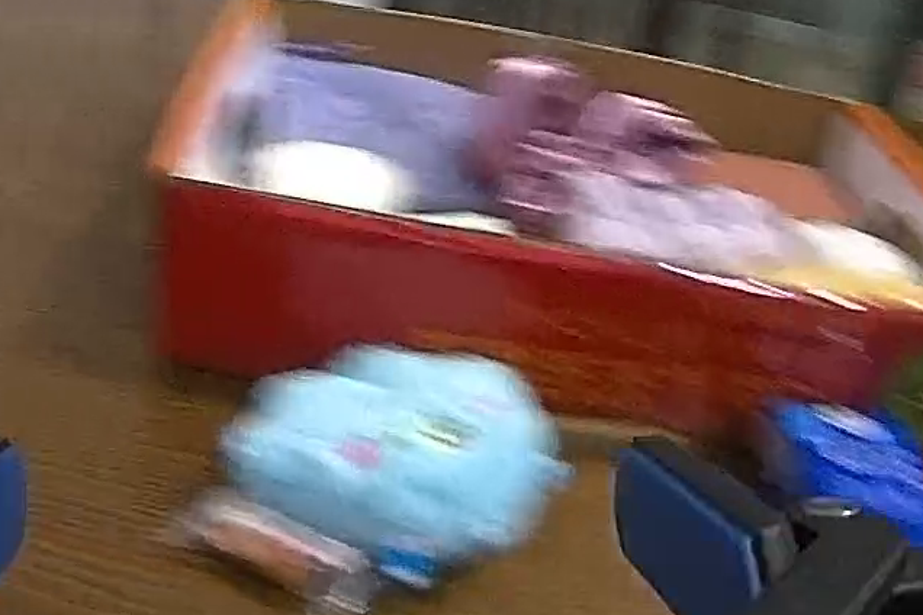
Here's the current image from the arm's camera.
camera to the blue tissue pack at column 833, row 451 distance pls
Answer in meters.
Around 0.323 meters

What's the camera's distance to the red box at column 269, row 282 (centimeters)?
Around 33.9 centimeters

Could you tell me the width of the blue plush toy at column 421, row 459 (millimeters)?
Around 86 millimeters

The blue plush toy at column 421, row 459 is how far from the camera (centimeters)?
Around 28.4 centimeters

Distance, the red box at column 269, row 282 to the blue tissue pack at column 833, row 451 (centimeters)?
Around 19.5 centimeters

